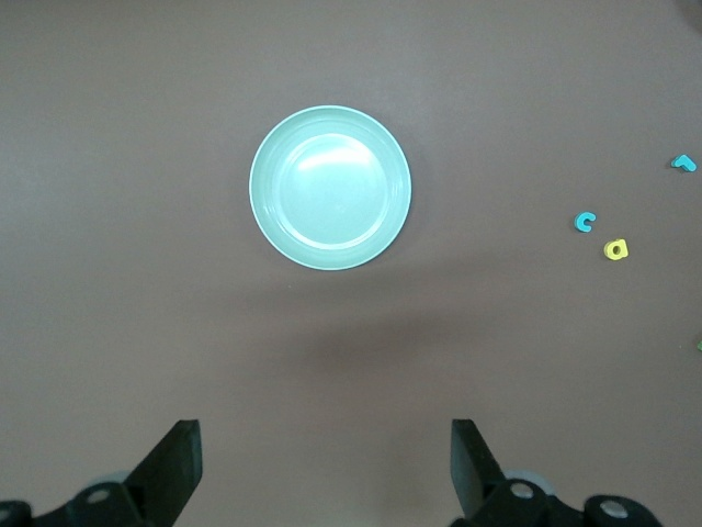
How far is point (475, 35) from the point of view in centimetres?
50.3

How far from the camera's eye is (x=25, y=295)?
58.4 centimetres

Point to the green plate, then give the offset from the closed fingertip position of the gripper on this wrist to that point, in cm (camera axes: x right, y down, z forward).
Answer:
(330, 187), offset (-1.9, -16.4, 37.1)

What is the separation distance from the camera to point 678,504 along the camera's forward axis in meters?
0.608

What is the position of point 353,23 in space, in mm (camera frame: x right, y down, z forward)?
(-1, -292, 505)

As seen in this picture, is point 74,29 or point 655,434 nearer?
point 74,29

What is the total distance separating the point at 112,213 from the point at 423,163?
41.2cm

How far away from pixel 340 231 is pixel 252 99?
0.643 ft

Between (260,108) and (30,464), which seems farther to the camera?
(30,464)

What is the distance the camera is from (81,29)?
51.7 cm

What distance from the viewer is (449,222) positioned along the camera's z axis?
0.546 m

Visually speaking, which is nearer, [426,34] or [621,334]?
[426,34]

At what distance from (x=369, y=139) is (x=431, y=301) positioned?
22.3 centimetres

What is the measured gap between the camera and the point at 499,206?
1.770 ft

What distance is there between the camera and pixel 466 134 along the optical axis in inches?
20.65

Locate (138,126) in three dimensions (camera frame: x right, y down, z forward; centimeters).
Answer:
(-27.4, -18.0, 53.6)

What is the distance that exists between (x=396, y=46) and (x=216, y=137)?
248mm

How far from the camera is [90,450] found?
0.626 metres
